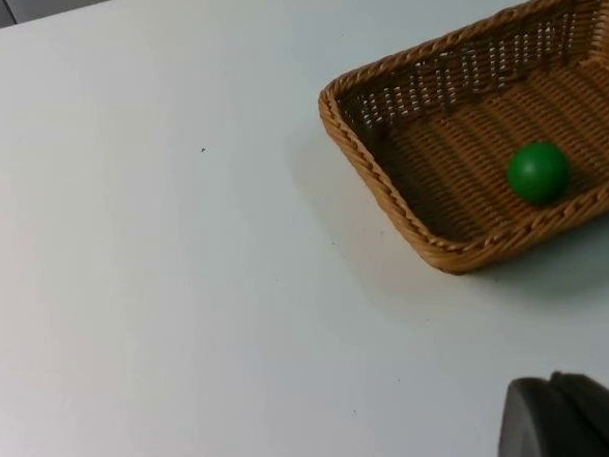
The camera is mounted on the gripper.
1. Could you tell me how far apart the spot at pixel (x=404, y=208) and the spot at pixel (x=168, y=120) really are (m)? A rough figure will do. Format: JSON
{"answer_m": 0.26}
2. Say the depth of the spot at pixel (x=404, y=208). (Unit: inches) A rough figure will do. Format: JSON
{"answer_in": 16}
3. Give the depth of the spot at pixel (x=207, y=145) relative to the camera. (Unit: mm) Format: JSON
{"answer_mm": 550}
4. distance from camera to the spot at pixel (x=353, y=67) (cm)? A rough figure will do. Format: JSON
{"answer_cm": 60}
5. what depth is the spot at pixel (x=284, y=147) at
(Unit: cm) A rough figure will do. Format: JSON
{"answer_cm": 54}
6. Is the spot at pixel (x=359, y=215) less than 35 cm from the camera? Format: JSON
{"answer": false}
